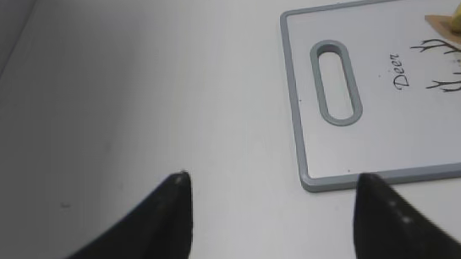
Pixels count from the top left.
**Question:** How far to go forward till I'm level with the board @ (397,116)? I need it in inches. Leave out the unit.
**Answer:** 9.9

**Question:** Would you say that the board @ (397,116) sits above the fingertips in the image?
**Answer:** yes

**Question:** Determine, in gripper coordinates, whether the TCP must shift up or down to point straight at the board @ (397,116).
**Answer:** down

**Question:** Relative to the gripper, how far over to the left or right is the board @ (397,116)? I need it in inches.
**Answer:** right: 4.7

